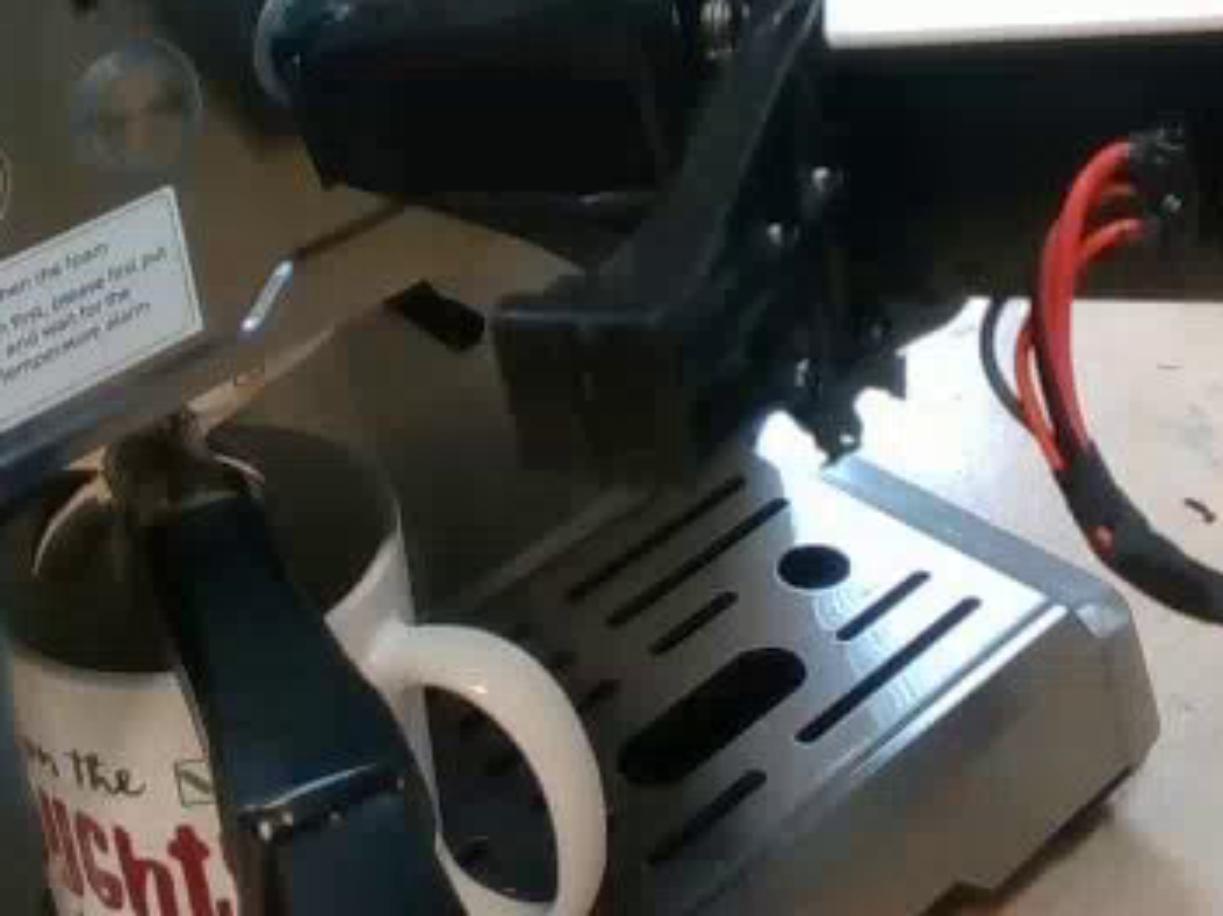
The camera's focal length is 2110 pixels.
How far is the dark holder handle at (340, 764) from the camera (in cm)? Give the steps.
Real size ~ 2.6 cm
Edges: (221, 812), (405, 739)
Size in the image = sqrt((405 - 221)**2 + (812 - 739)**2) = 198 px
Depth = focal length * real size / size in the image = 2110 * 2.6 / 198 = 27.7 cm
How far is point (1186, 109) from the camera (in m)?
0.22
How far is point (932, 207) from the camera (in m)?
0.24
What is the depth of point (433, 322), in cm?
41.5
